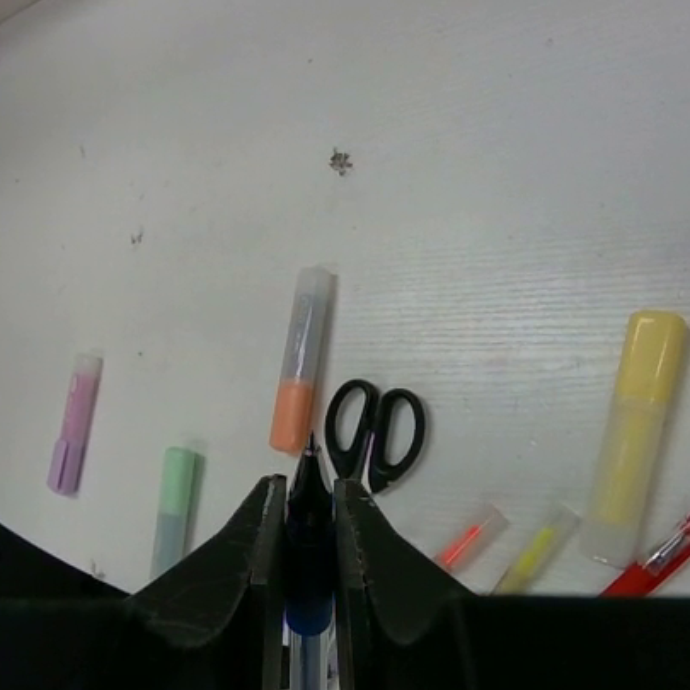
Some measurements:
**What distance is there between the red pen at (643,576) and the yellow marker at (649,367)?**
0.094 m

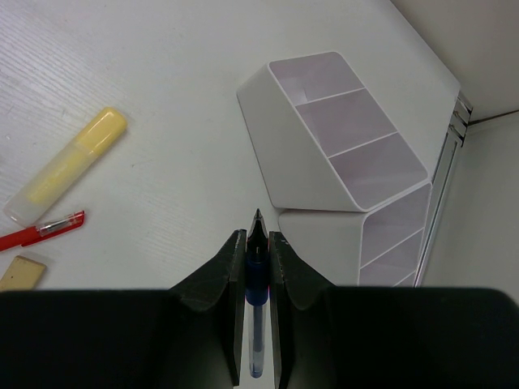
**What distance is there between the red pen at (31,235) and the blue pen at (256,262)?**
0.215 m

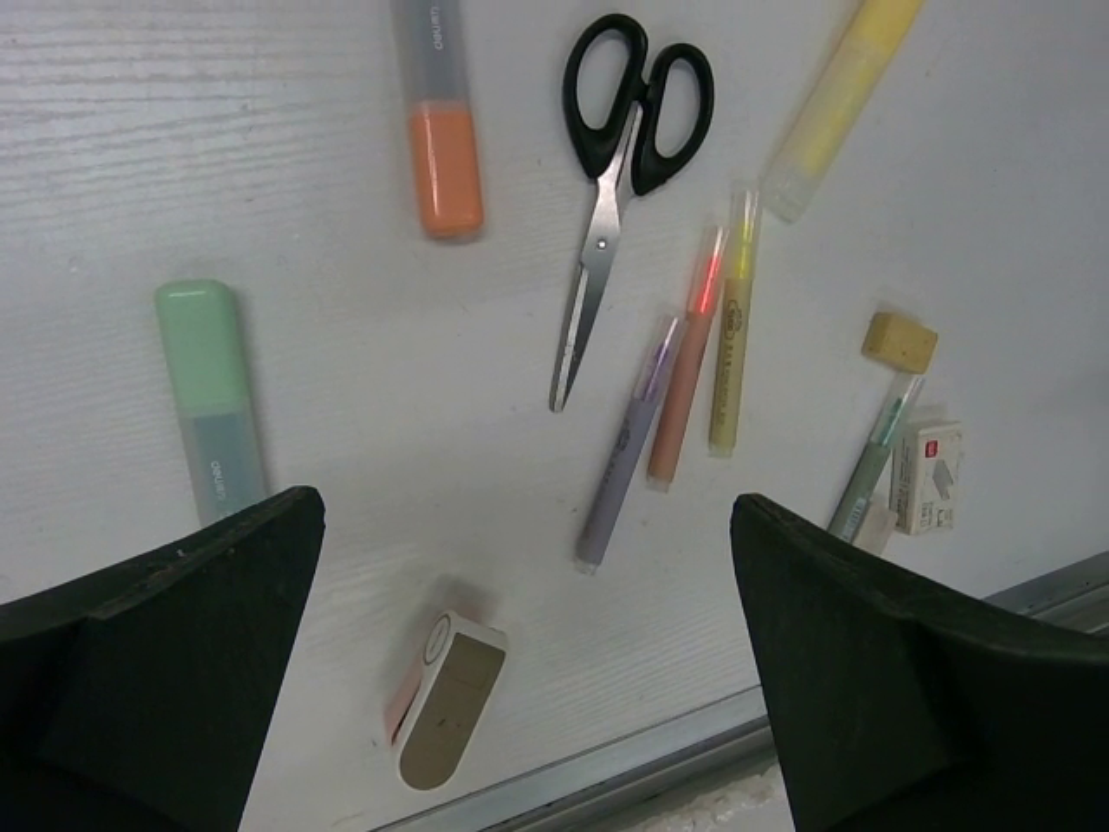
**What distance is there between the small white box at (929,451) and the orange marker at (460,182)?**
0.268 m

